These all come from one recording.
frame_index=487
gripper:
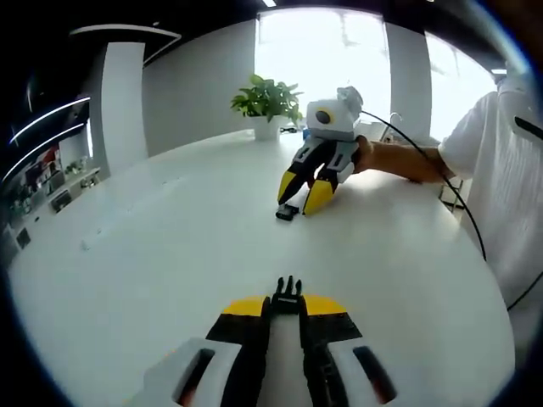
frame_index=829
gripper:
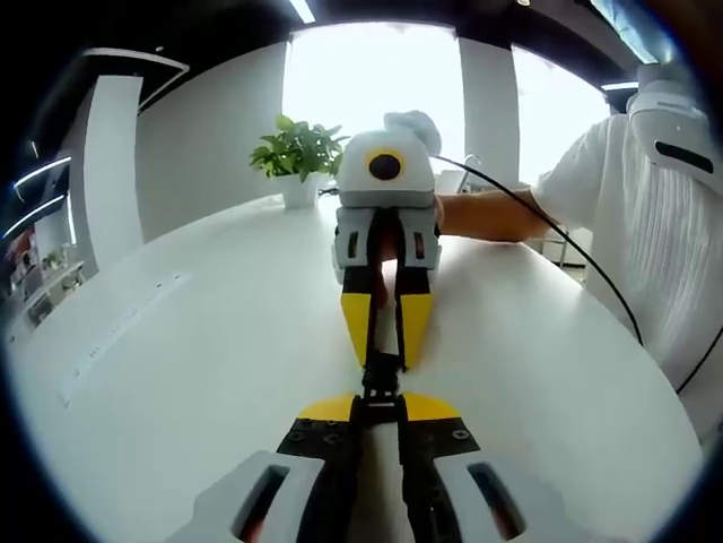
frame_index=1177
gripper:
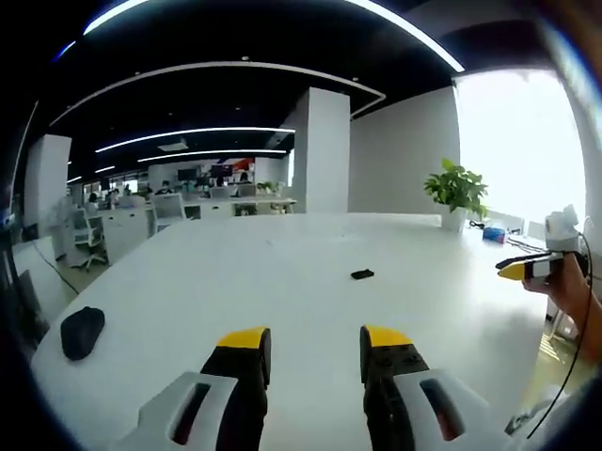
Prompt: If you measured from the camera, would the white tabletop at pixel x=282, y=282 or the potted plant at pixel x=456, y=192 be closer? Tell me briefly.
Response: The white tabletop is nearer the lens.

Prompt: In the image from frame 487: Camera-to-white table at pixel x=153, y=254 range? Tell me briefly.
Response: The white table at pixel x=153, y=254 sits about 6.6 inches away.

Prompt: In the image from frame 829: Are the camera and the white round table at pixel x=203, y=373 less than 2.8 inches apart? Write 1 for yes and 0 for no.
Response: 0

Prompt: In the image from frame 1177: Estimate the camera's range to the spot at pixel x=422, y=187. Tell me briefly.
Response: 92.8 inches from the camera.

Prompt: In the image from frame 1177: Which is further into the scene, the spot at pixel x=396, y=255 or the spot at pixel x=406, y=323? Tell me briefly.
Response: The spot at pixel x=396, y=255 is the more distant one.

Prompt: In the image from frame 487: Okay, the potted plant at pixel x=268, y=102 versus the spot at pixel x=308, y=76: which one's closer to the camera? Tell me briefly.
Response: The potted plant at pixel x=268, y=102 sits closer.

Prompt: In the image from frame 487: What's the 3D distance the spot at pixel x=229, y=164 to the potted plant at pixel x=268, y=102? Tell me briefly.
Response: roughly 19.1 inches

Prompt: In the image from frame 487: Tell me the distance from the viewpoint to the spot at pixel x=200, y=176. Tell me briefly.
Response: Depth: 15.4 inches.

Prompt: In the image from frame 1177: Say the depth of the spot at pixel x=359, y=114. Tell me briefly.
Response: 131.6 inches, roughly.

